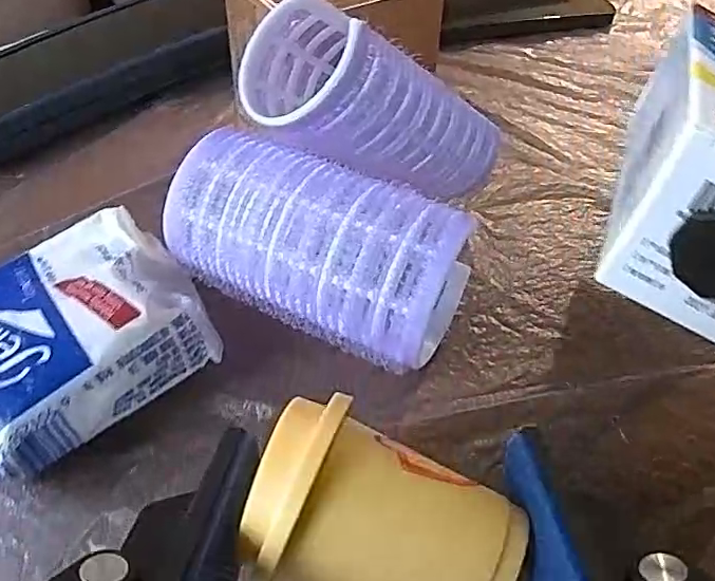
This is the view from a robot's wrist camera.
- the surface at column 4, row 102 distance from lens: 19.5 centimeters
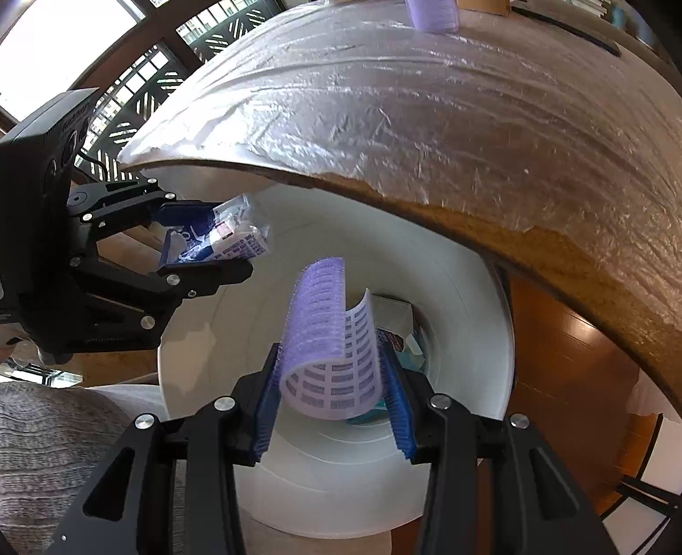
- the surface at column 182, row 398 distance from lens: 18.5 centimeters
